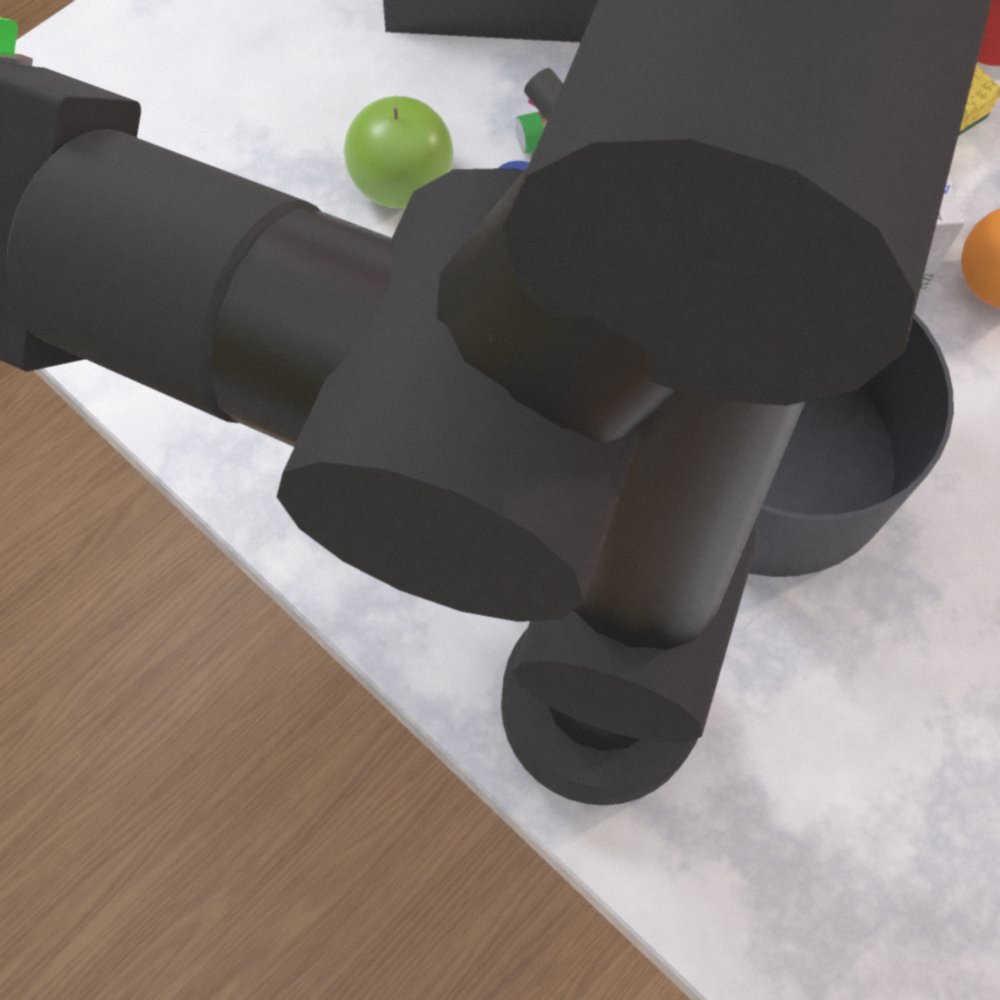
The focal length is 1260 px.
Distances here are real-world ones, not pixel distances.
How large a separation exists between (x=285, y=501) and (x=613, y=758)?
39.1 centimetres

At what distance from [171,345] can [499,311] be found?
0.10 meters

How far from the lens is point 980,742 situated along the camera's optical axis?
730 mm

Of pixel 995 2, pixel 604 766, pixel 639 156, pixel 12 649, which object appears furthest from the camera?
pixel 12 649

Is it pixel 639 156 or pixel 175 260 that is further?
pixel 175 260

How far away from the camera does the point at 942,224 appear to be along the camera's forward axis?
30.98 inches

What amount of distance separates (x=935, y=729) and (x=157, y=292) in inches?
21.81

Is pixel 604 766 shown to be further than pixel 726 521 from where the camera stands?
Yes

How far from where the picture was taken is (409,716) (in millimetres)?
728

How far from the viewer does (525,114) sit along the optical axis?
34.68 inches

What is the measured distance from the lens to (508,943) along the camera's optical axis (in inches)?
55.67

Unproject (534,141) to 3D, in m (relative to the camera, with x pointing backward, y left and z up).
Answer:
(-0.878, -0.024, 0.250)

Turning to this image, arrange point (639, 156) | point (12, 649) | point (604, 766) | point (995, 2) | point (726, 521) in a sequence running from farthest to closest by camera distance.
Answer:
point (12, 649) > point (995, 2) > point (604, 766) > point (726, 521) > point (639, 156)

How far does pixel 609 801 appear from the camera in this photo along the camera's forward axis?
0.69 m

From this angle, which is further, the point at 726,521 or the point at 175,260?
the point at 726,521

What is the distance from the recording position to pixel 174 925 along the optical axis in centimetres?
141.3

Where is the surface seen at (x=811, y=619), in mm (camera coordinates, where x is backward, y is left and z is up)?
(-758, -188, -72)

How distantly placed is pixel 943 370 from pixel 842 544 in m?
0.12

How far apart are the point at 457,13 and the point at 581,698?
0.57 m

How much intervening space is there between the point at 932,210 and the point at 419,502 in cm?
13.5

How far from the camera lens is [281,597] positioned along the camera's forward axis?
2.483 ft

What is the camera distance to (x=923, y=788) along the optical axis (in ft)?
2.36

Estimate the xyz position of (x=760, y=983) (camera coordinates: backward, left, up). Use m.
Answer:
(-0.674, -0.140, -0.259)
